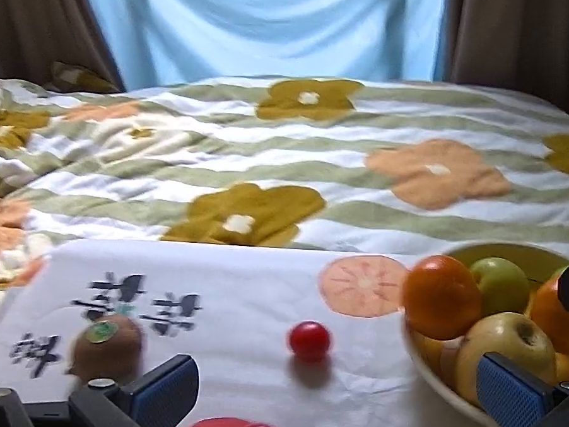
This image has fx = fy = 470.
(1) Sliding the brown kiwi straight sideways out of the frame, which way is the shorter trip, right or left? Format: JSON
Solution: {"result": "left"}
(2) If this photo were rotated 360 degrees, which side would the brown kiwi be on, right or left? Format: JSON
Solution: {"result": "left"}
